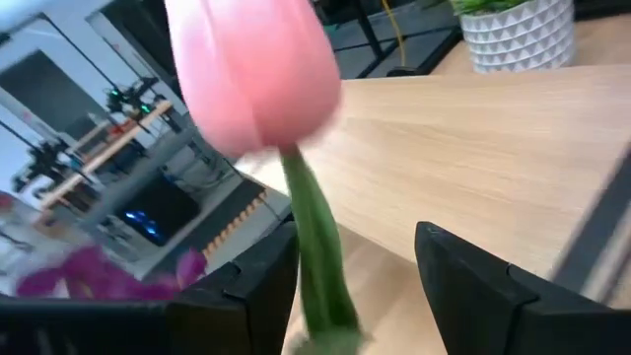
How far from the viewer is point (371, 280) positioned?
376 millimetres

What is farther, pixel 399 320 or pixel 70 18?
pixel 70 18

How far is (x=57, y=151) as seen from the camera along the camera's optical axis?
260.8 cm

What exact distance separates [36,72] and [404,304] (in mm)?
3726

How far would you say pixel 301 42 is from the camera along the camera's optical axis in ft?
0.28

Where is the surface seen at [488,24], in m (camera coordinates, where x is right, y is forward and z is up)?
(0.229, 0.424, 0.210)

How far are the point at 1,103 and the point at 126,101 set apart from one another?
3.386 ft

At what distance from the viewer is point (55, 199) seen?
2.37 metres

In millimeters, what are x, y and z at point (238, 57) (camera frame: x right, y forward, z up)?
(-21, 84, 32)

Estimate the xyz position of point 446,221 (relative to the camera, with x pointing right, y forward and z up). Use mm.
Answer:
(82, 204, -26)

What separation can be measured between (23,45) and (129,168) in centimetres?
132.9

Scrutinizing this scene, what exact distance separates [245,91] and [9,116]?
150.72 inches

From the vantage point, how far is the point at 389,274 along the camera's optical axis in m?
0.37

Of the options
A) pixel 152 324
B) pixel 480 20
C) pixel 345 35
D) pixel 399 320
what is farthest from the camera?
pixel 345 35

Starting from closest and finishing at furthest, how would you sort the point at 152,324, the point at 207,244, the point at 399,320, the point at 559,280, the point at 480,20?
the point at 152,324 → the point at 559,280 → the point at 399,320 → the point at 480,20 → the point at 207,244

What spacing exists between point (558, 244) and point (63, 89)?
3810 mm

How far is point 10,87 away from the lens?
2.73 metres

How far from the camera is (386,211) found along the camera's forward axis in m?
0.24

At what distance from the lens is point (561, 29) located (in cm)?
41.1

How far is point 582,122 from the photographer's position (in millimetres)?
201

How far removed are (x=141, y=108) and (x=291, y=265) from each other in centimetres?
321.3

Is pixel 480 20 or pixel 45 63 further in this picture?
pixel 45 63

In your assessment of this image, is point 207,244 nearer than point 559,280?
No
